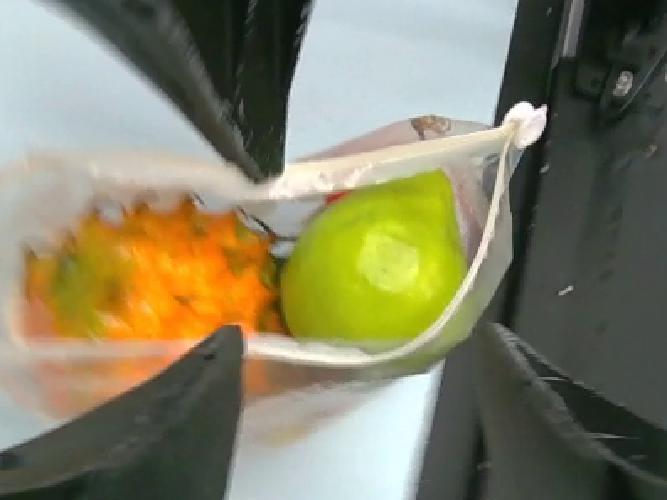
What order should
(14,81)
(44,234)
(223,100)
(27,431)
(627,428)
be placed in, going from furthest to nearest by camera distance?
(14,81)
(27,431)
(44,234)
(223,100)
(627,428)

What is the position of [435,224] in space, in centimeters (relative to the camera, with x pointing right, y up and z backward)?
(3.9, 1.0, -25.2)

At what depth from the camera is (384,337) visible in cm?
24.0

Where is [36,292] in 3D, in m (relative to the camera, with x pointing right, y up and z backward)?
(-0.114, -0.016, -0.258)

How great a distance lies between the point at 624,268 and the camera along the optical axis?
0.447 m

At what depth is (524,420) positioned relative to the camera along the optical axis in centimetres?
10.8

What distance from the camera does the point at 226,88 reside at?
0.201 m

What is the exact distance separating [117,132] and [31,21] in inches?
4.52

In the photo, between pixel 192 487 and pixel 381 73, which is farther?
pixel 381 73

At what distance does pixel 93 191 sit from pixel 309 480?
9.17 inches

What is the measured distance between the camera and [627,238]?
45.4 cm

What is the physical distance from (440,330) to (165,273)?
0.104m

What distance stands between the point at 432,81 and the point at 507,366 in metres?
0.404

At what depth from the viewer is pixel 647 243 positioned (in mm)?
453

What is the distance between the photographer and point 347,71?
0.494 metres

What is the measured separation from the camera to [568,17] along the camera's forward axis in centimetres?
51.7

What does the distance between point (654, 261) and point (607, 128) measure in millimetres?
106

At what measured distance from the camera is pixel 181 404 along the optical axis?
0.328ft

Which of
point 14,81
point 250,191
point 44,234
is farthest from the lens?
point 14,81

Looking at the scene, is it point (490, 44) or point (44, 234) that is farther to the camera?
point (490, 44)

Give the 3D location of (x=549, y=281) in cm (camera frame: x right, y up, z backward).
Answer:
(14.9, -2.2, -44.5)

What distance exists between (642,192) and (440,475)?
248mm

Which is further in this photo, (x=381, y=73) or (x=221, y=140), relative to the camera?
(x=381, y=73)
